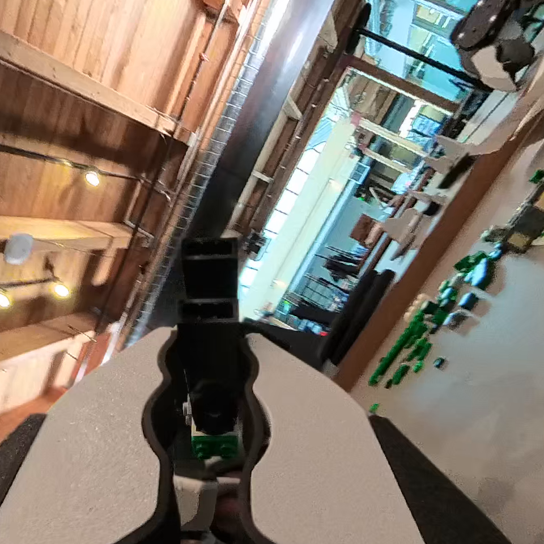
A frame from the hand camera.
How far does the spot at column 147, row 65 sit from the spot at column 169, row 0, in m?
roughly 0.54 m
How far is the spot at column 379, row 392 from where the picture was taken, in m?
That's 0.48 m.
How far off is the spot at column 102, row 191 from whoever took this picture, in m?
Maybe 4.97 m.
